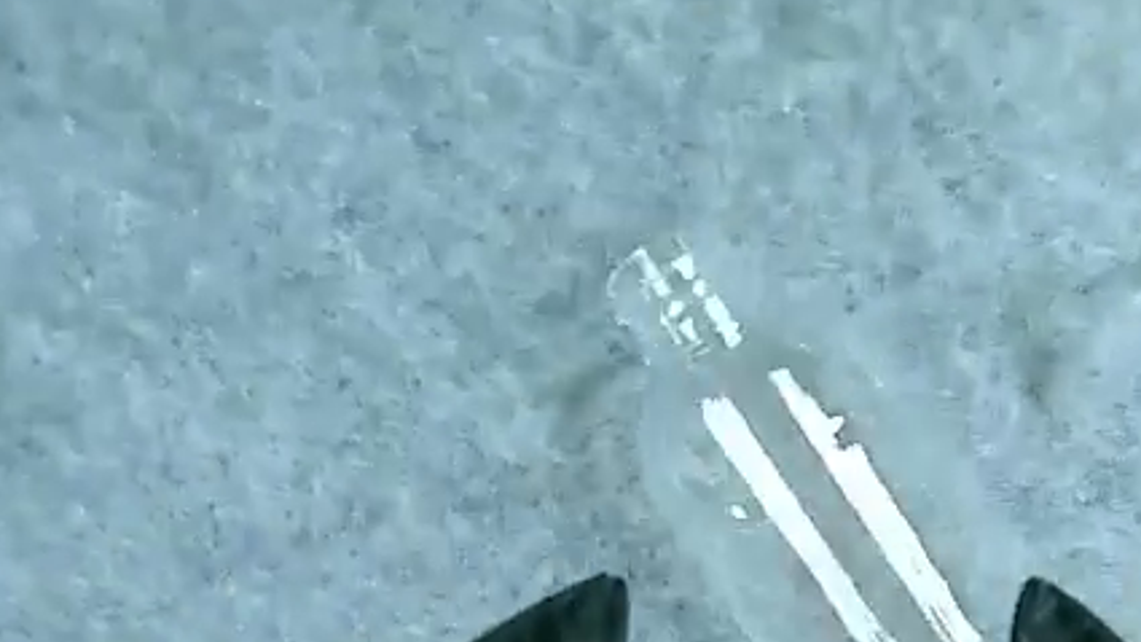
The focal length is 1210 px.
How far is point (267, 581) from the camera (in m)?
0.199
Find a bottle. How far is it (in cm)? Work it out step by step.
Location: (766, 487)
Endpoints: (731, 617), (902, 516)
Apparent size = sqrt((902 - 731)**2 + (617 - 516)**2) = 199 px
Physical size ~ 3.5 cm
Depth = focal length * physical size / apparent size = 1210 * 3.5 / 199 = 21.3 cm
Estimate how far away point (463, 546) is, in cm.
20.1
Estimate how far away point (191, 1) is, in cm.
16.6
